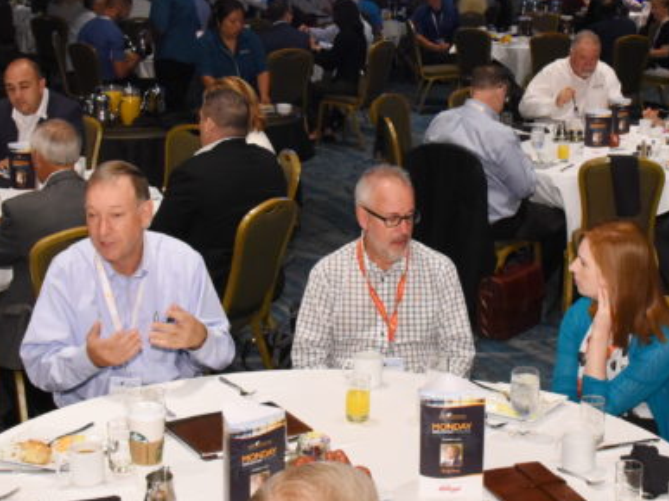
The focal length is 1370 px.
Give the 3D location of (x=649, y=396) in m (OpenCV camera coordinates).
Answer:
(0.91, 0.42, 3.90)

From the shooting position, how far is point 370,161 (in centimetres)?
1103

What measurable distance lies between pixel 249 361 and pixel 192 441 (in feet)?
9.22

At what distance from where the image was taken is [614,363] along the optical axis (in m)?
3.94

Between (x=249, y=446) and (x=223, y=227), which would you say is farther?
(x=223, y=227)

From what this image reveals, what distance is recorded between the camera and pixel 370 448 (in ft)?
11.5

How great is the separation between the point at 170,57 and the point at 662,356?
7.16m

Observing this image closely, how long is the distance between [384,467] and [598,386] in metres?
0.83

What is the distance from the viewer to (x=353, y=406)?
12.1 feet

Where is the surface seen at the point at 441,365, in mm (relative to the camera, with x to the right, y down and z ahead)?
(340, 362, 4327)

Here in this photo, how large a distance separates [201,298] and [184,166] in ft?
4.39

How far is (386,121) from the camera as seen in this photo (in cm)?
761

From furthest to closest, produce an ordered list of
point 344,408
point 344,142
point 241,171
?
point 344,142, point 241,171, point 344,408

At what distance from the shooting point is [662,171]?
6470 millimetres

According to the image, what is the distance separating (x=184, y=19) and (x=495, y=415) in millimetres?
7176

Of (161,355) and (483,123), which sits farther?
(483,123)

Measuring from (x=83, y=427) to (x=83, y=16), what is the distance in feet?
31.5

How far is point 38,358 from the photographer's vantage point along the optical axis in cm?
418

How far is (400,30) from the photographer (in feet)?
47.2

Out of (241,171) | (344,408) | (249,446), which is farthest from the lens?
(241,171)

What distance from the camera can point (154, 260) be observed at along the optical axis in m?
4.34

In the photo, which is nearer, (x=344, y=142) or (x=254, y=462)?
(x=254, y=462)

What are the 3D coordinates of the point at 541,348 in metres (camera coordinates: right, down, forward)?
(1.01, 0.48, 6.63)
